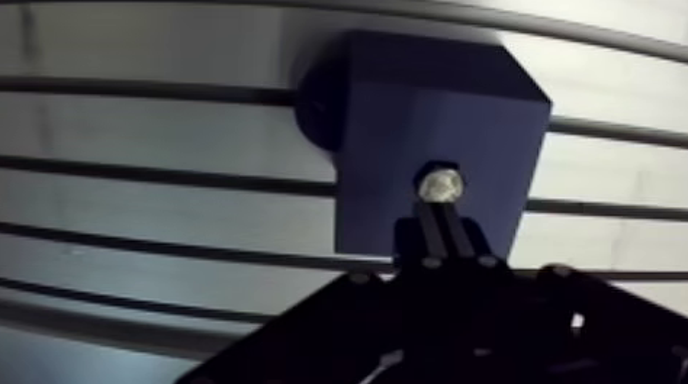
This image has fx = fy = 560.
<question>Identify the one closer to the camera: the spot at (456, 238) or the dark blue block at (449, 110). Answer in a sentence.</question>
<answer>The spot at (456, 238) is in front.</answer>
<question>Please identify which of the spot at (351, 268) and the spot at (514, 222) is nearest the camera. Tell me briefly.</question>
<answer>Looks like the spot at (514, 222).</answer>
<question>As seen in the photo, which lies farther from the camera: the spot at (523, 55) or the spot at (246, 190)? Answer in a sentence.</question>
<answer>The farther one is the spot at (246, 190).</answer>
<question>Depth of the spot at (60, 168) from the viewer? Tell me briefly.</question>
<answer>About 29.0 centimetres from the camera.</answer>
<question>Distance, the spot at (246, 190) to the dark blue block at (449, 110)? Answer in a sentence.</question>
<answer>It's about 13.7 centimetres.</answer>
